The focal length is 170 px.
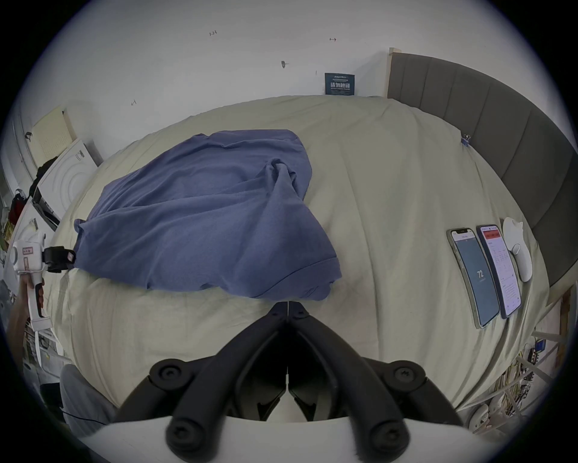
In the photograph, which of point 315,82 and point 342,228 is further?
point 315,82

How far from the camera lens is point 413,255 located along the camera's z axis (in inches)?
6.35

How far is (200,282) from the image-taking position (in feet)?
0.509

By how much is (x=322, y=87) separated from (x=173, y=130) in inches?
31.78

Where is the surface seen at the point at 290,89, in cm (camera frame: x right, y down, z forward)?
(0.8, -78.8, 73.2)

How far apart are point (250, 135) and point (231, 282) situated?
29.0cm

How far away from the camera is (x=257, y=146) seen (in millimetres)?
288

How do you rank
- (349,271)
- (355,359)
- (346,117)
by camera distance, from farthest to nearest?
(346,117)
(349,271)
(355,359)

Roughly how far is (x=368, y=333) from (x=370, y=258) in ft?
0.252

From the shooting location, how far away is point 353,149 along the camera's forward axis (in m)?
0.285

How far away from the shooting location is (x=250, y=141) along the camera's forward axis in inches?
11.40

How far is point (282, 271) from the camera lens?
0.145m

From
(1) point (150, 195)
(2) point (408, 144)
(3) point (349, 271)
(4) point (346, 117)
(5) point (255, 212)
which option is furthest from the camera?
(4) point (346, 117)

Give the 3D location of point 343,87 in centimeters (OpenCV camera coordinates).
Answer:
(31.2, -82.4, 71.5)

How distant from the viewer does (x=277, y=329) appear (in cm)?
7.9

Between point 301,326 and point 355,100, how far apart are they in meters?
0.784

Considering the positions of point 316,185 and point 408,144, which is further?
point 408,144

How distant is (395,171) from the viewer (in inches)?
9.52

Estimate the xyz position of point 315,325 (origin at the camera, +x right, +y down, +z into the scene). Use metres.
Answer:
(0.013, 0.048, 0.078)

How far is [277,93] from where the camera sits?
748 mm

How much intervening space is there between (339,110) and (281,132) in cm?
26.2

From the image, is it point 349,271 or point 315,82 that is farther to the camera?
point 315,82

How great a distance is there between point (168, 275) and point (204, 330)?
7.6cm
